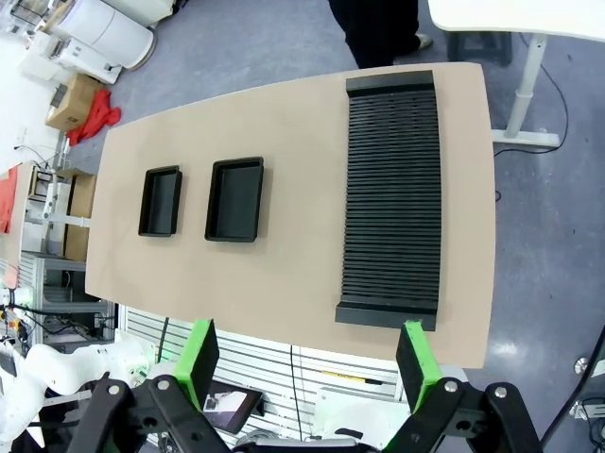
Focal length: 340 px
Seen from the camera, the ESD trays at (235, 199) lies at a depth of 30.4 in.
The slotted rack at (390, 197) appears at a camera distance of 23.7 in.
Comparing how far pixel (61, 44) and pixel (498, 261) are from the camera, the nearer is pixel (498, 261).
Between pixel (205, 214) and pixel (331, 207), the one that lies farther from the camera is pixel (205, 214).
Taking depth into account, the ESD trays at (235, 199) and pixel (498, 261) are 46.1 in apart.
